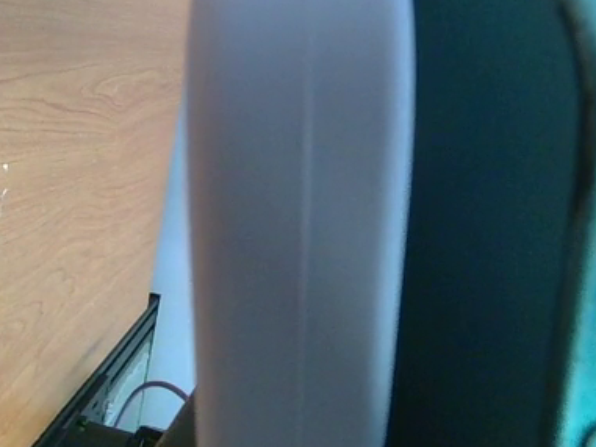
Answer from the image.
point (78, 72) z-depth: 0.46 m.
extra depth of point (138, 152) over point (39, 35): 0.28 m.
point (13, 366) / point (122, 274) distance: 0.25 m.
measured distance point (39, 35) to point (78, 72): 0.07 m.
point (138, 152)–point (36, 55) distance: 0.28 m.
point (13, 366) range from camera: 0.46 m.
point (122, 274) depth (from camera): 0.70 m.
